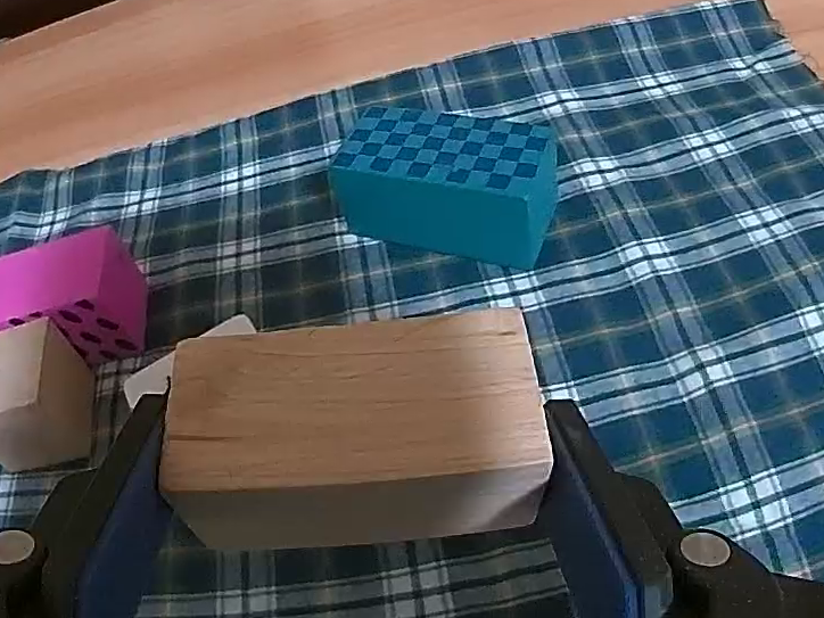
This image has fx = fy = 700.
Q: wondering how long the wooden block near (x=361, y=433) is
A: 5.9 centimetres
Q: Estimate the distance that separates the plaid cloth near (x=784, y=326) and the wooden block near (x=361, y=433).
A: 12.3 centimetres
